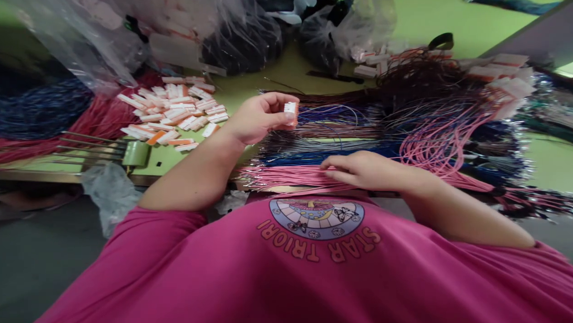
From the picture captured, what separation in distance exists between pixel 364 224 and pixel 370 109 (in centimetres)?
31.0

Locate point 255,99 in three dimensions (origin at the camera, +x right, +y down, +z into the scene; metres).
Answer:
(-0.045, -0.121, 0.212)

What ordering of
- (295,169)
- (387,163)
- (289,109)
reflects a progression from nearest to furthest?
(387,163) → (289,109) → (295,169)

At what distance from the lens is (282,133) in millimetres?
318

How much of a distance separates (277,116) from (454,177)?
1.313ft

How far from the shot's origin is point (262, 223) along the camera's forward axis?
181 mm

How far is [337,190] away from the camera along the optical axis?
29.0 cm

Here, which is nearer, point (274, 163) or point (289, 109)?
point (289, 109)

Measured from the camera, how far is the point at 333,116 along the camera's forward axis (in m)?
0.34

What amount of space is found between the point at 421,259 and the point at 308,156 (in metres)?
0.24

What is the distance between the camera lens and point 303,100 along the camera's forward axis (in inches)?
13.64

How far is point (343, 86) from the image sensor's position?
0.36 metres

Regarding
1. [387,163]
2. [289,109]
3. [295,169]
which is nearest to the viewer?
[387,163]

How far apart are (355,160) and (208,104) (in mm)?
346

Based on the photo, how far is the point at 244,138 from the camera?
0.22 metres

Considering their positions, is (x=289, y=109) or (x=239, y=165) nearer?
(x=289, y=109)

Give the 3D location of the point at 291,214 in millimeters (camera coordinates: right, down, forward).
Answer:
(7, 95, 194)

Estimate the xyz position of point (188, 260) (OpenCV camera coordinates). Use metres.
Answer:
(-0.106, 0.142, 0.156)

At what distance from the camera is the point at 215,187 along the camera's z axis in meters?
0.25

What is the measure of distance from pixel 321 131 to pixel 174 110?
0.32 metres

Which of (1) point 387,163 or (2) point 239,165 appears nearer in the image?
(1) point 387,163

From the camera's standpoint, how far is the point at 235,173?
11.75 inches

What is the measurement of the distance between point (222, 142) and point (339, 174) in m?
0.19
